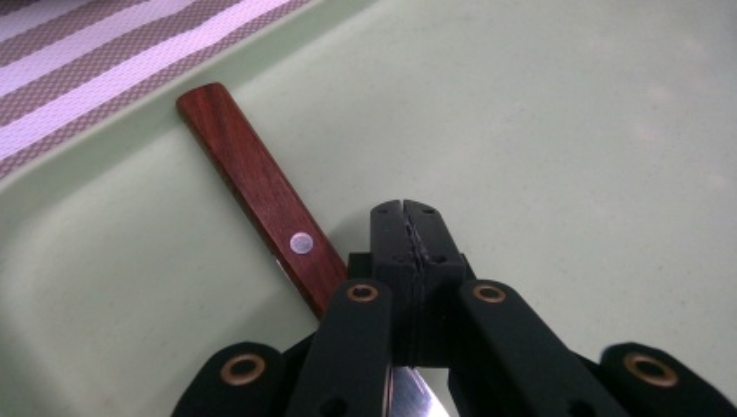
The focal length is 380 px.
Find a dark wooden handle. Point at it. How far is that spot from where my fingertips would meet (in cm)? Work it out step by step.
Where the fingertips would meet: pixel (400, 233), depth: about 11.4 cm
Dark wooden handle: pixel (252, 188), depth: about 11.1 cm
Forward = object depth - fingertip depth = 11.1 - 11.4 = -0.3 cm
Right of the fingertips: about -4.4 cm
Down from the fingertips: about -1.3 cm
Distance = sqrt(forward^2 + right^2 + down^2) = sqrt((-0.3)^2 + (-4.4)^2 + (-1.3)^2) = 4.6 cm
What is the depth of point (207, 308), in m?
0.10
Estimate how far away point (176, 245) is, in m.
0.11
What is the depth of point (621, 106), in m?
0.16
